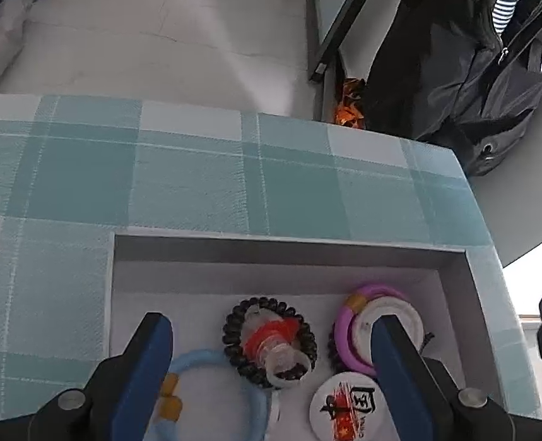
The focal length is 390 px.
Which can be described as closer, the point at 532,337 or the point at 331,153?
the point at 331,153

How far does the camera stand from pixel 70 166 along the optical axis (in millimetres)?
210

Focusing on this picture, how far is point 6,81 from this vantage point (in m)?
0.734

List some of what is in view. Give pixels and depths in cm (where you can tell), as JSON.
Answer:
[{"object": "round pin badge", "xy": [347, 408], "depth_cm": 18.5}, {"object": "purple bangle", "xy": [375, 325]}, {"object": "light blue ring", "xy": [211, 413]}, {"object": "teal plaid tablecloth", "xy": [31, 201], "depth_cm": 19.0}, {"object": "black bead bracelet", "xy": [269, 350]}, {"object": "shallow grey tray", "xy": [280, 253], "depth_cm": 17.0}]

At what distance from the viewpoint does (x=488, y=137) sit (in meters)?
0.413

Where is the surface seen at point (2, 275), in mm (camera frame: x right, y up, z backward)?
(-139, -28, -165)

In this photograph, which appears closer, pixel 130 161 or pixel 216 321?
pixel 216 321

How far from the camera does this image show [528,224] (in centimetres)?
43.5

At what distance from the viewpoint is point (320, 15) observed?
1184 mm

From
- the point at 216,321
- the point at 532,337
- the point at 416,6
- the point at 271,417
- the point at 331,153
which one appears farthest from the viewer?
the point at 532,337

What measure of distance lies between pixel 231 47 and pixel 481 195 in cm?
83.9

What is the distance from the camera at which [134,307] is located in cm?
18.3

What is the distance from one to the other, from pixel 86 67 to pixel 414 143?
842 mm

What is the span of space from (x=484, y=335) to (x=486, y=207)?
0.406 metres

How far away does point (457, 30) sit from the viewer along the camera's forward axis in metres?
0.369

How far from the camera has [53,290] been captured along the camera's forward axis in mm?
173

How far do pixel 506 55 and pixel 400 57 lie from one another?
0.544 ft

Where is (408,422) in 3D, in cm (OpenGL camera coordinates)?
(3.2, -4.7, -7.8)
